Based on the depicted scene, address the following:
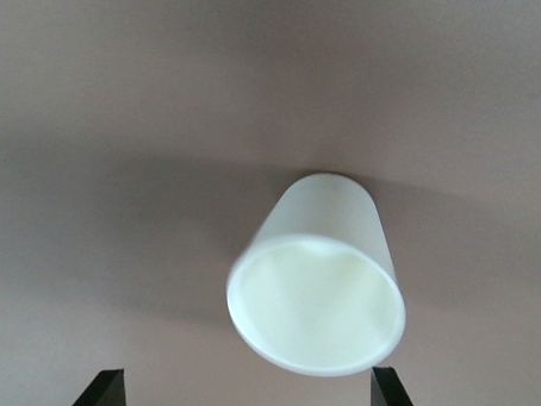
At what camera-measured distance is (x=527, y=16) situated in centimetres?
19.8

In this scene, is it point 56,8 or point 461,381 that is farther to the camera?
point 461,381

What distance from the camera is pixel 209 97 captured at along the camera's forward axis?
249 millimetres

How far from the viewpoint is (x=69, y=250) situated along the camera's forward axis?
12.76 inches

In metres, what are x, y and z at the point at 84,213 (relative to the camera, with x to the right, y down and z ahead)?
(-0.123, 0.007, 0.306)

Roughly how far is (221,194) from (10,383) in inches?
11.97

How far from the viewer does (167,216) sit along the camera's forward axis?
0.956 ft

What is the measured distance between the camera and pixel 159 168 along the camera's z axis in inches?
10.88

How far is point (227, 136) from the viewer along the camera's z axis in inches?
10.12

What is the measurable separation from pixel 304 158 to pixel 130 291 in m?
0.165

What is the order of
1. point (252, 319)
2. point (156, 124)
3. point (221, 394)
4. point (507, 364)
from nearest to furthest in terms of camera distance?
point (252, 319) < point (156, 124) < point (507, 364) < point (221, 394)

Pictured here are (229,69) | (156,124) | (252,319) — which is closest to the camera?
(252,319)

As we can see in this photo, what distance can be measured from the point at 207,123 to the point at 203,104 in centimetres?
1.1

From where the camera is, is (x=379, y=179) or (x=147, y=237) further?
(x=147, y=237)

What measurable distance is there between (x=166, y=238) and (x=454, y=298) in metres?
0.183

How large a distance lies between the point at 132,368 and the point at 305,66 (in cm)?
27.6

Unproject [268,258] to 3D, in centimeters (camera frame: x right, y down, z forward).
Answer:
(-0.1, 2.4, 19.4)

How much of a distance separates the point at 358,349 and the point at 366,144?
0.345ft

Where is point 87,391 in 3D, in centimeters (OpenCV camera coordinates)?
(-5.4, 5.5, 13.4)

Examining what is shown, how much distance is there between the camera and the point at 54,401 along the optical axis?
1.363ft

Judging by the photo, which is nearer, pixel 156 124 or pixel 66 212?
pixel 156 124

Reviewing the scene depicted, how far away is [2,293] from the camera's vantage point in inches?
14.22

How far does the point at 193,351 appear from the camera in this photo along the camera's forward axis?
0.344 meters
